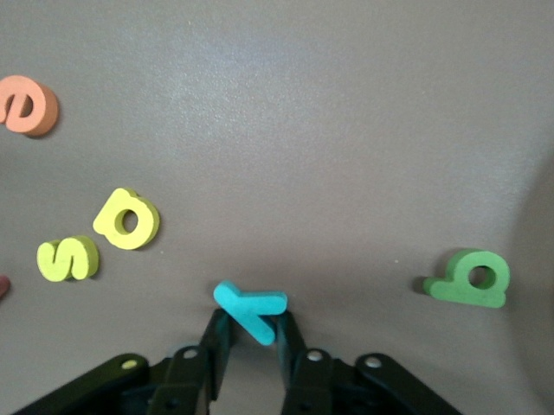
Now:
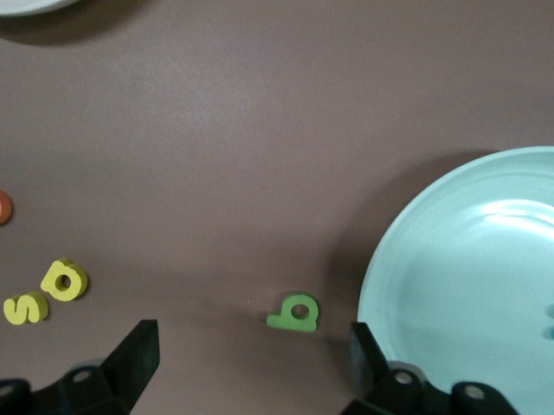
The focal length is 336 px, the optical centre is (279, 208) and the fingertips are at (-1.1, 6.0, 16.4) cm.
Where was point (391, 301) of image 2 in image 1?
out of view
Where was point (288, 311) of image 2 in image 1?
[464, 276]
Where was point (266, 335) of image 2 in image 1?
[427, 312]
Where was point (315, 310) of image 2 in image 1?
[505, 276]
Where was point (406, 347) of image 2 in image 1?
out of view
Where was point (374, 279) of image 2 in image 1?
out of view
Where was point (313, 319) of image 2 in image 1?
[502, 289]
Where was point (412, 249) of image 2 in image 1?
out of view
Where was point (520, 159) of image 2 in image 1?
out of view
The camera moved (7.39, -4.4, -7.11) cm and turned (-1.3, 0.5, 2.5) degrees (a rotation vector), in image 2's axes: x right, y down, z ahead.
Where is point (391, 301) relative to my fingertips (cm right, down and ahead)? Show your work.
In image 1: out of view, so can't triangulate
Depth ≈ 21.0 cm
Right of the camera = (x − centre x) × depth / focal length = (391 − 279) × 21.0 / 336 = 7.0 cm
Down from the camera = (y − centre y) × depth / focal length = (301 − 208) × 21.0 / 336 = 5.8 cm
From the fingertips = (right, down, depth) − fingertips = (7.0, 5.8, 21.0) − (-1.1, 6.0, 16.4) = (8.1, -0.2, 4.6) cm
Would closing now pinch that exact spot? no
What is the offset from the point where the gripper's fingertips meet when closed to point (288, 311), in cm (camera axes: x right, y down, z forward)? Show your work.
In image 1: (464, 276)
Lens distortion: small
With the camera's turn undone = (464, 276) rotated by (1.3, -0.5, -2.5) degrees = (462, 260)
Parallax in x = 462 − 288 = 174 px
Pixels from centre = 462 − 279 = 183 px
Depth = (focal length × move right − pixels from centre × move ahead) / parallax = (336 × 7.39 − 183 × (-7.11)) / 174 = (2483.04 − (-1301.13)) / 174 = 3784.17 / 174 = 21.7 cm
Right of the camera = (x − centre x) × depth / focal length = (288 − 279) × 21.7 / 336 = 0.6 cm
Down from the camera = (y − centre y) × depth / focal length = (311 − 208) × 21.7 / 336 = 6.7 cm
From the fingertips = (right, down, depth) − fingertips = (0.6, 6.7, 21.7) − (-1.1, 6.0, 16.4) = (1.7, 0.7, 5.3) cm
Would closing now pinch that exact spot? no
